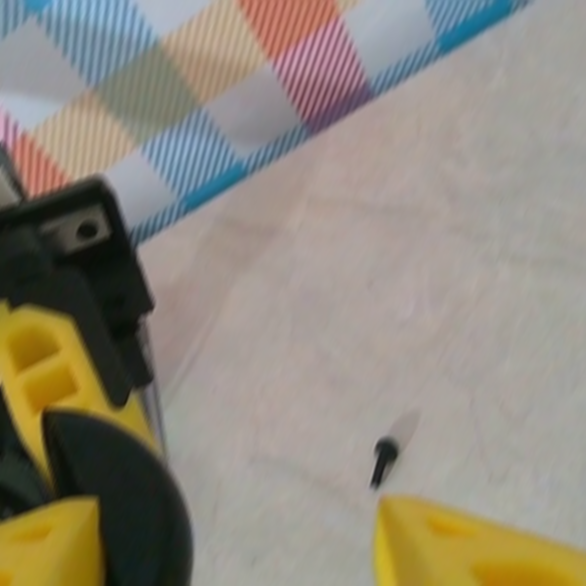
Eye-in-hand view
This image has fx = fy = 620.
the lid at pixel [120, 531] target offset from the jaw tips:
left by 1.8 cm; down by 0.2 cm; forward by 0.1 cm
